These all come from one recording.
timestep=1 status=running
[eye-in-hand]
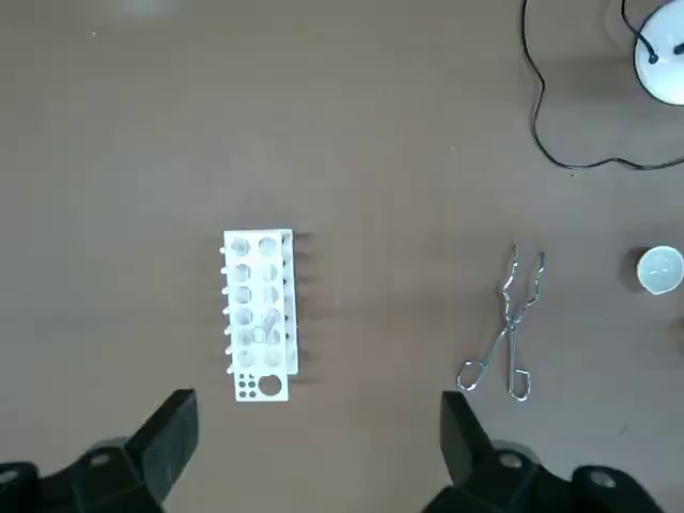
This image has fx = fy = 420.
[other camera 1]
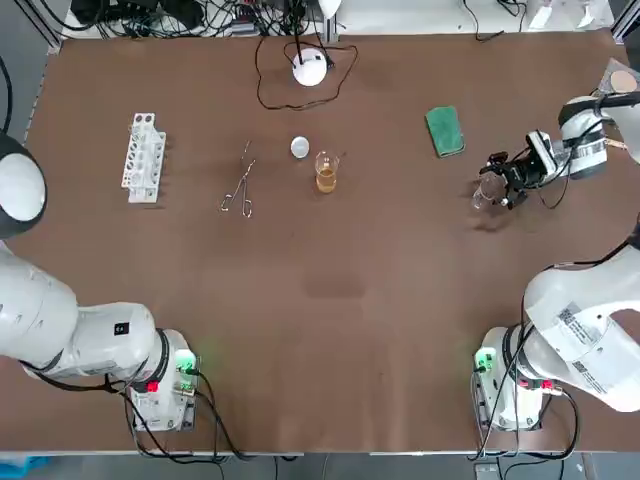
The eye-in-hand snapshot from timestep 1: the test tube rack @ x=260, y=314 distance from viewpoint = 53.0 cm
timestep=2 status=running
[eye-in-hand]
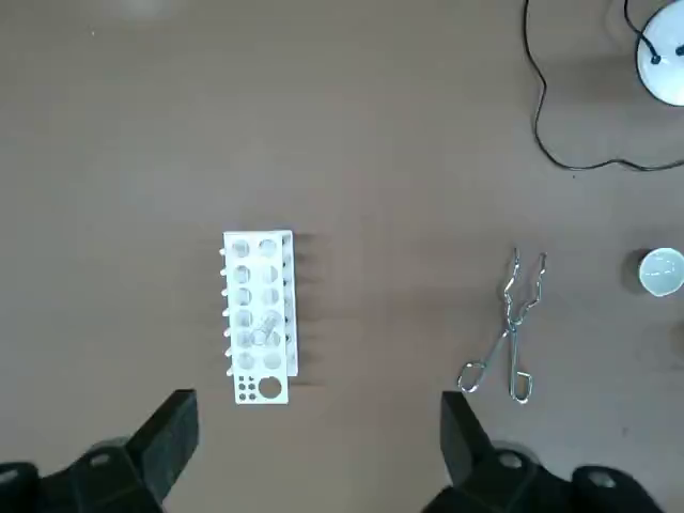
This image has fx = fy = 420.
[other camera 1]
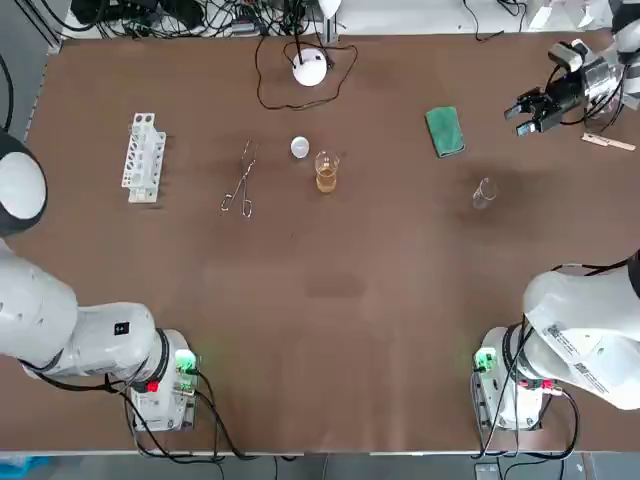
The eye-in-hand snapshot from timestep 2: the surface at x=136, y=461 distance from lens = 10.5 cm
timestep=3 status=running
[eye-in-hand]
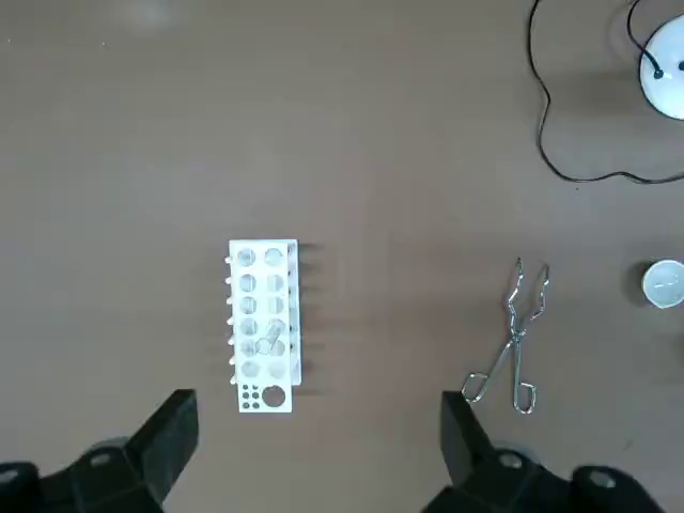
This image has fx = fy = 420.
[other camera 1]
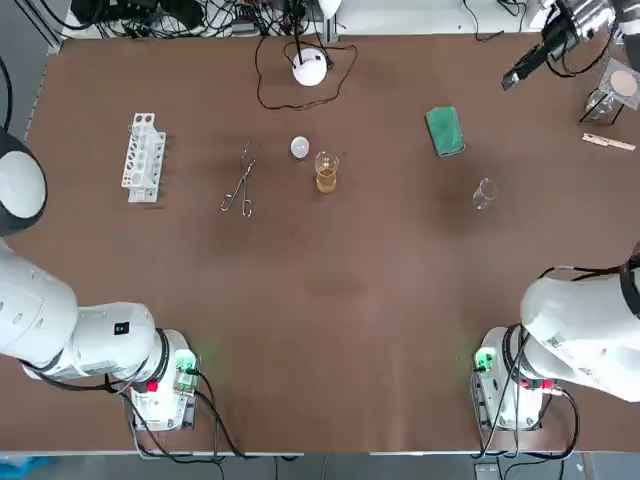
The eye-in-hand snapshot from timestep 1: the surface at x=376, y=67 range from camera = 58.0 cm
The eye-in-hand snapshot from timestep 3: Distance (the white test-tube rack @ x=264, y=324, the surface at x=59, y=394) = 38.9 cm
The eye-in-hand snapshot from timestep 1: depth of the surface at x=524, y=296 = 61.3 cm
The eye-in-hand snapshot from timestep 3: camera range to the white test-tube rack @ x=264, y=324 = 52.8 cm
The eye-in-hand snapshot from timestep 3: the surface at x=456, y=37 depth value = 57.5 cm
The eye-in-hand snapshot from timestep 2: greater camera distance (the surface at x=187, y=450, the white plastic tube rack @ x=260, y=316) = the white plastic tube rack @ x=260, y=316
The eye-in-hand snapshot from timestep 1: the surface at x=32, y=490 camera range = 9.3 cm
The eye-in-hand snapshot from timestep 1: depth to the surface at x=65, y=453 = 66.5 cm
